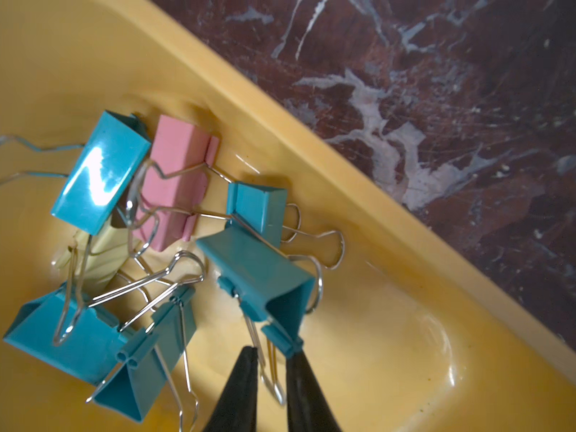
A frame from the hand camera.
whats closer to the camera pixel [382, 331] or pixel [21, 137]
pixel [21, 137]
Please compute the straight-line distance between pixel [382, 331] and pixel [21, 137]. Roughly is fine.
177mm
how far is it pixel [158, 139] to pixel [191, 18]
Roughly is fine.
61mm
